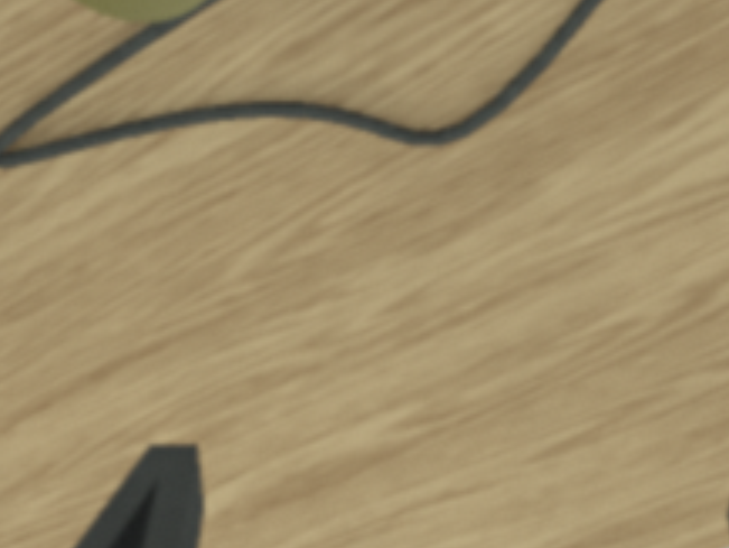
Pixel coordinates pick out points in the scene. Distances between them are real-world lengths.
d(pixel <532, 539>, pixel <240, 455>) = 14 centimeters
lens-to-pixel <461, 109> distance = 38 centimeters
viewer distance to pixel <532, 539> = 52 centimeters
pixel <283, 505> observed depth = 51 centimeters
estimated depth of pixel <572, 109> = 38 centimeters
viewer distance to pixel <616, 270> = 42 centimeters
